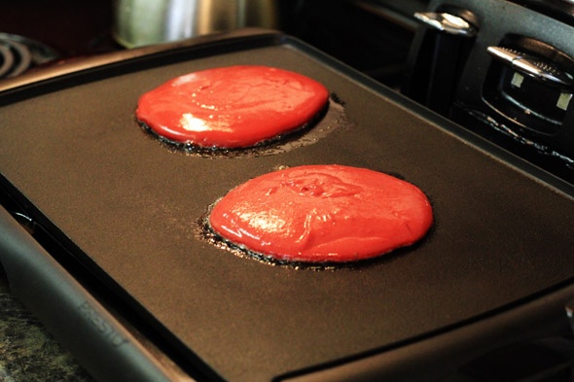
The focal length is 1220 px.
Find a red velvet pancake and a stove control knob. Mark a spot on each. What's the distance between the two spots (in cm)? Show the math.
Red velvet pancake: pixel (323, 214), depth ~ 70.3 cm
Stove control knob: pixel (447, 23), depth ~ 81.7 cm
Offset in the image plane ~ 15.3 cm
Depth offset = 81.7 - 70.3 = 11.4 cm
Distance = sqrt(offset in the image plane**2 + depth offset**2) = sqrt(15.3**2 + 11.4**2) = 19.1 cm
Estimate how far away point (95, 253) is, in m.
0.678
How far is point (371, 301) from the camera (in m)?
0.650
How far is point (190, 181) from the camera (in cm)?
74.4
